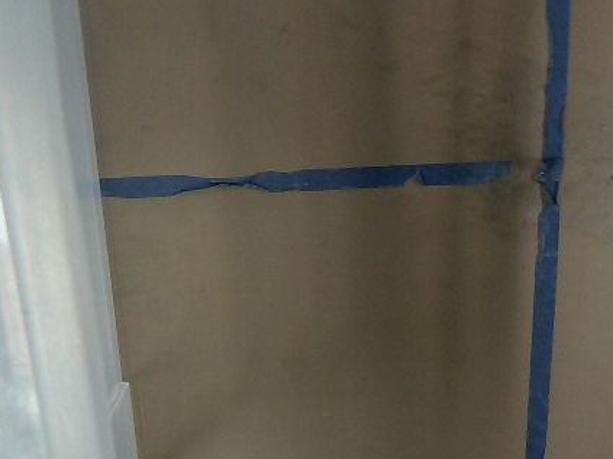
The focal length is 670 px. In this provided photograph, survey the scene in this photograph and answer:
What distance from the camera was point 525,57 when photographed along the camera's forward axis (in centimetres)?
28.9

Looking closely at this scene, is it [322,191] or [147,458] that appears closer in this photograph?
[322,191]

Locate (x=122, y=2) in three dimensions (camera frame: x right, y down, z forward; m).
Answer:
(-0.079, -0.098, 0.295)

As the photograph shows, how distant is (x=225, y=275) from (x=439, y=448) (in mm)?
143

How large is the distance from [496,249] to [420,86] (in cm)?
8.4

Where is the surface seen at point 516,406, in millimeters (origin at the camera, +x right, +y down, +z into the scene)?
(106, 89, 336)

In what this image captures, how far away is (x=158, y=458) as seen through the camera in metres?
0.359

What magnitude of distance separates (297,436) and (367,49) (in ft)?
0.646

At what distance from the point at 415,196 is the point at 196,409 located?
15.8cm

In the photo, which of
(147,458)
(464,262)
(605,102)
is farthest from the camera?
(147,458)

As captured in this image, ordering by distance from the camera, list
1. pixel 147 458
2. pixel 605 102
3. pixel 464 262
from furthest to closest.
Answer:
pixel 147 458
pixel 464 262
pixel 605 102

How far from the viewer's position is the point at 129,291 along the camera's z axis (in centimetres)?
33.3

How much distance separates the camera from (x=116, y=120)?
310 millimetres

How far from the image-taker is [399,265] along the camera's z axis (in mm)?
319

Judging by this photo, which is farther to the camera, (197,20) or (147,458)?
(147,458)

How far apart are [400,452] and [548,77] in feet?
0.651

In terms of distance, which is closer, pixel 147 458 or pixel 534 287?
pixel 534 287

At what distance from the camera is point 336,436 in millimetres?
348

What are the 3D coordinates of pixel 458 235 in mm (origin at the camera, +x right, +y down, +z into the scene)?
(71, 3, 313)

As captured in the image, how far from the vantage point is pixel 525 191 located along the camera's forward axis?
1.002ft

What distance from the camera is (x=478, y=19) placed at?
286 millimetres

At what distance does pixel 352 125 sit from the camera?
303mm

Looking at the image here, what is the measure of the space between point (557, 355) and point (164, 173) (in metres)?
0.208
